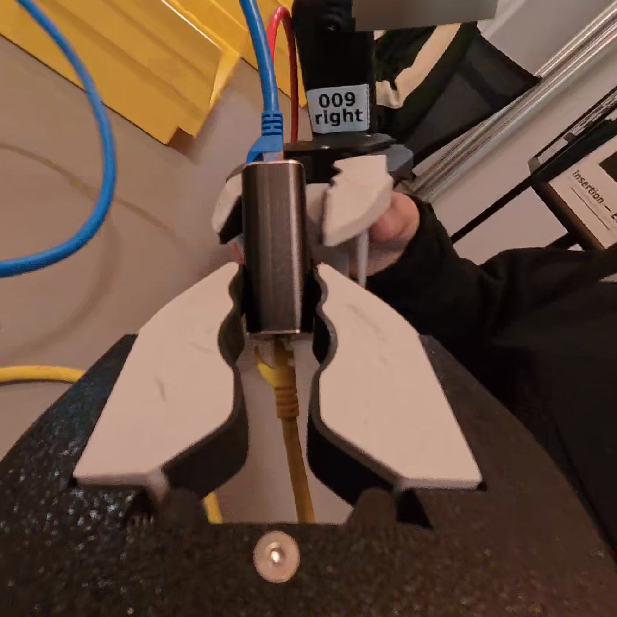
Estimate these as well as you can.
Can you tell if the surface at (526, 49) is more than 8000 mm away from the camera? No.
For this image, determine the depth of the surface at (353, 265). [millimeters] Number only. 187
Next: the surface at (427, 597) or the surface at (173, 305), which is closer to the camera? surface at (427, 597)
